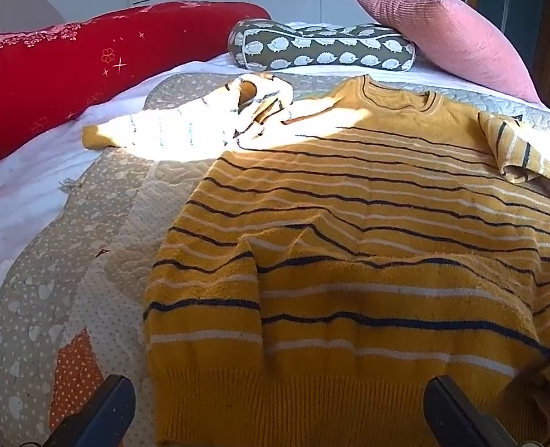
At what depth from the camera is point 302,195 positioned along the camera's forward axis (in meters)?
0.310

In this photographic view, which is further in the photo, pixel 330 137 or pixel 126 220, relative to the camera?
pixel 330 137

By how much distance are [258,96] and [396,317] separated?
276 millimetres

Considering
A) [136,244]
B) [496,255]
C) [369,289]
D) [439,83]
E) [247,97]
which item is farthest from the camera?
[439,83]

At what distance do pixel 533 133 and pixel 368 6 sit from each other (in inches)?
20.83

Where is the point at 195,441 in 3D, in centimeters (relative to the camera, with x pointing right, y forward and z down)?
(-4.1, 14.4, 10.8)

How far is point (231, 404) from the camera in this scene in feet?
0.503

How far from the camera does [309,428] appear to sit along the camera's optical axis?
0.146 meters

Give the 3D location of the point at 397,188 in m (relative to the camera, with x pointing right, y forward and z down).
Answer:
(0.115, 0.311, -0.035)

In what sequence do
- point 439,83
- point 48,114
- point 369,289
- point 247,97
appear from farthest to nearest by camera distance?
1. point 439,83
2. point 48,114
3. point 247,97
4. point 369,289

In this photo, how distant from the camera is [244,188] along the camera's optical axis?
329mm

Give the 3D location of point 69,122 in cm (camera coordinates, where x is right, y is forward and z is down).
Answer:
(-40.7, 58.2, -21.9)

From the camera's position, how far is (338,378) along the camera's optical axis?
15.9 centimetres

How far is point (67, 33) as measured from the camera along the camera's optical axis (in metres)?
0.499

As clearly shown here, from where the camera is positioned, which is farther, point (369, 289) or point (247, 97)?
point (247, 97)

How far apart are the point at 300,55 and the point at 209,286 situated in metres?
0.617

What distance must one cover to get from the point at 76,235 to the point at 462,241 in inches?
13.62

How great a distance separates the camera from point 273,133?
0.417 m

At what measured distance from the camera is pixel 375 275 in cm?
18.9

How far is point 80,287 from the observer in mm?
222

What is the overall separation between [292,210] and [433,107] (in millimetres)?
346

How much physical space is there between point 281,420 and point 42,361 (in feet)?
0.548

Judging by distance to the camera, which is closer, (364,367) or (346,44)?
(364,367)
